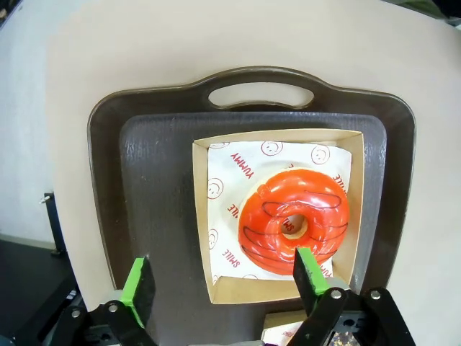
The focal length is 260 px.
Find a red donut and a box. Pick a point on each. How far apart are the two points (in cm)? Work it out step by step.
Red donut: at (306, 192), depth ≈ 19.0 cm
Box: at (229, 290), depth ≈ 22.3 cm
Difference across the image ≈ 10.7 cm
Depth difference = 22.3 − 19.0 = 3.3 cm
Total distance = √(difference across the image² + depth difference²) = √(10.7² + 3.3²) = 11.2 cm
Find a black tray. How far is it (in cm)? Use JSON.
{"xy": [157, 196], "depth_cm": 23.2}
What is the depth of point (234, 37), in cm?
20.5
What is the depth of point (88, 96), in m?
0.212
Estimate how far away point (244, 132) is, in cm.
21.9
